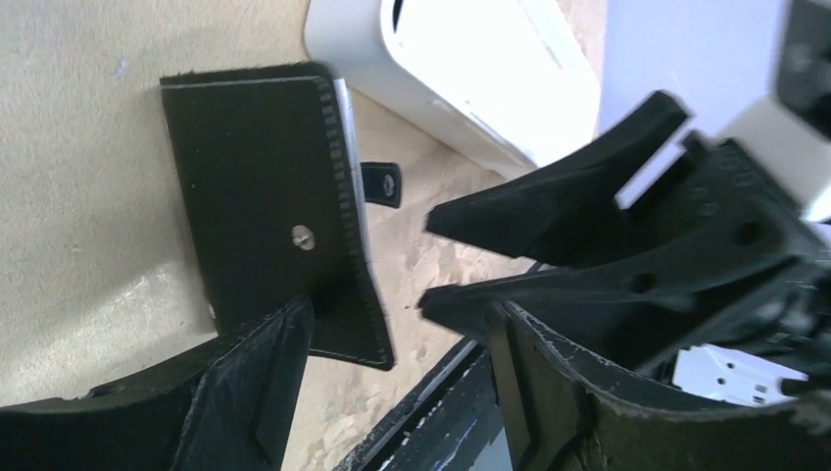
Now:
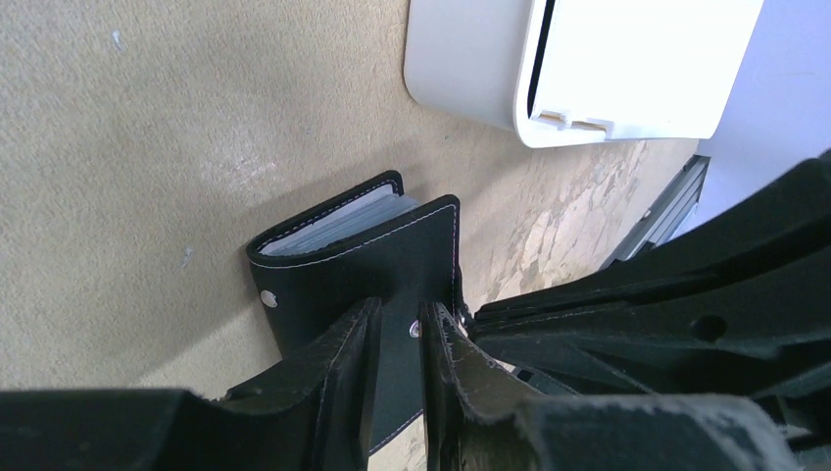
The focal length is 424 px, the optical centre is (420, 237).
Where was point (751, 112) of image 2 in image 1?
hidden
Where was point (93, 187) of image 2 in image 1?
out of view
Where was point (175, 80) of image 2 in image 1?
out of view
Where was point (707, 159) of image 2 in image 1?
hidden
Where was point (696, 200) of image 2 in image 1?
hidden
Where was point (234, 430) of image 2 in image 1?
on the gripper
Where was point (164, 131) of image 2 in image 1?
out of view
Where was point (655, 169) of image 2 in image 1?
hidden
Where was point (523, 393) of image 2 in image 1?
on the gripper
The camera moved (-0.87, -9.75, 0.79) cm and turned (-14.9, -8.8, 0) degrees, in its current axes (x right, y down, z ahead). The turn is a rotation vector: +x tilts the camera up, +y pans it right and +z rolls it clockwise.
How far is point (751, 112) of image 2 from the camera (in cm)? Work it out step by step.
Same point in image 1: hidden, so can't triangulate
Estimated depth ≈ 53.9 cm
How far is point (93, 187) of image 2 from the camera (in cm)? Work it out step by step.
Same point in image 1: out of view, so can't triangulate
Estimated depth ≈ 10.3 cm
